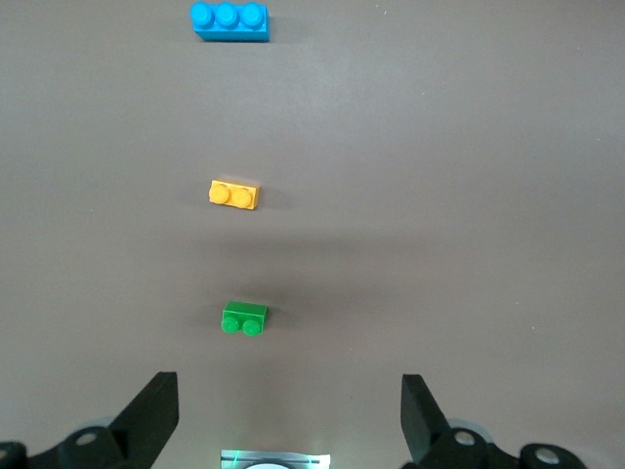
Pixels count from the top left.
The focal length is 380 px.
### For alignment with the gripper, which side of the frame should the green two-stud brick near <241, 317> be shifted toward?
right

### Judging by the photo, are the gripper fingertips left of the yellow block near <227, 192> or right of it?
right

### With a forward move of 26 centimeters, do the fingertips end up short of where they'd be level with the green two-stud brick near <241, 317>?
yes

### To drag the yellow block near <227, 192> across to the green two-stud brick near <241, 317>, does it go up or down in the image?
down

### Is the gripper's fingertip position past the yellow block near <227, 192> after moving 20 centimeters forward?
no

